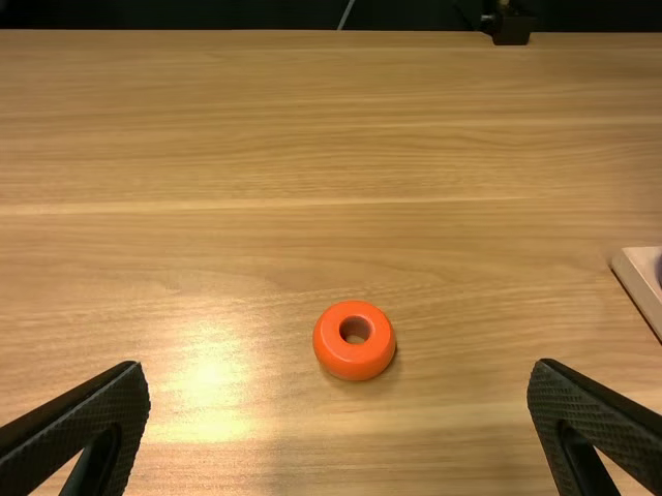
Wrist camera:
- estimated depth of the point at (x=329, y=213) (centimeters): 29.6
- further back: the point at (x=446, y=311) or the point at (x=156, y=427): point at (x=446, y=311)
- range to the point at (x=55, y=149) (centimeters): 34.2
